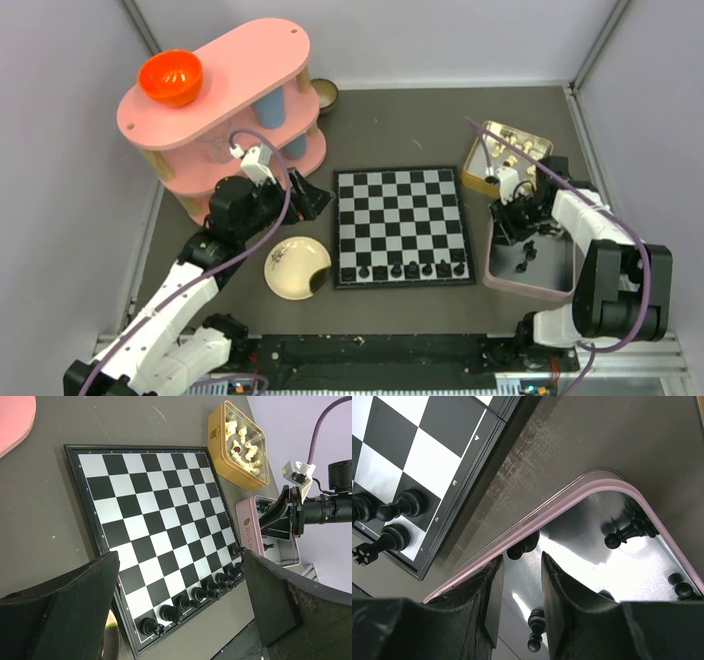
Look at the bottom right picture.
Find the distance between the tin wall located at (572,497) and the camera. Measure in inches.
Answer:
4 in.
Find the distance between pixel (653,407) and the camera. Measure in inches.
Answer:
5 in.
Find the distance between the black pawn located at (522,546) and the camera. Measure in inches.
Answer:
6 in.
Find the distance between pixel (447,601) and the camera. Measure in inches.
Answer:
3 in.
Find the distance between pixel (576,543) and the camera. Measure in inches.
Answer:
7 in.
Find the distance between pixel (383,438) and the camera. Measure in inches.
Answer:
6 in.
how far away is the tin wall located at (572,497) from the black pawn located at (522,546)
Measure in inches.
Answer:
2 in.
